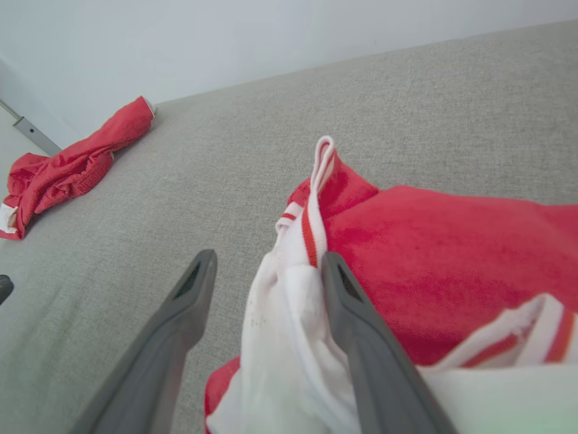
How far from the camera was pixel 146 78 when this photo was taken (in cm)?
71.9

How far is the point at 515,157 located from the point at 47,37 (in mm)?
1023

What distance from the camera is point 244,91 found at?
0.35 meters

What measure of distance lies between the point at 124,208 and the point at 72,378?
0.15 metres

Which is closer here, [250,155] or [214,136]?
[250,155]

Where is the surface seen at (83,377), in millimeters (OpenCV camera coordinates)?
(-140, 109, 190)

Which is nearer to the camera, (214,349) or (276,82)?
(214,349)

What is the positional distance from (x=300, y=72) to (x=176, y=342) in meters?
0.33

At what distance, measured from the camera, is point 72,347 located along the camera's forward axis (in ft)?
0.68

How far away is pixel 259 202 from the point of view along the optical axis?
0.687 ft

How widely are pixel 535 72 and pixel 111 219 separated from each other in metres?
0.36

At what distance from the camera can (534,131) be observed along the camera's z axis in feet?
0.55

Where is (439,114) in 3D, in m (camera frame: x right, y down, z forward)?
(0.099, -0.067, 0.201)

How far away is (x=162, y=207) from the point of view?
0.25m

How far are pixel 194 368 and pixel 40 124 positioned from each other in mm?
1207

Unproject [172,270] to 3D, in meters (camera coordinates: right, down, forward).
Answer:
(-0.082, 0.038, 0.205)

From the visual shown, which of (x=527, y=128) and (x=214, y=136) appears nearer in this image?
(x=527, y=128)

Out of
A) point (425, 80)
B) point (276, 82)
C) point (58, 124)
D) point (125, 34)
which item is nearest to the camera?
point (425, 80)

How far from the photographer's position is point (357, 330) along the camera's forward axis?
7.6 centimetres

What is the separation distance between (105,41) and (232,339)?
2.616ft

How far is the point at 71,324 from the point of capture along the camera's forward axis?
0.726 ft

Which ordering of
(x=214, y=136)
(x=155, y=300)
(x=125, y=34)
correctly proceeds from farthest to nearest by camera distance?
(x=125, y=34), (x=214, y=136), (x=155, y=300)

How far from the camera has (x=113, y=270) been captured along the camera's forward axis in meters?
0.23
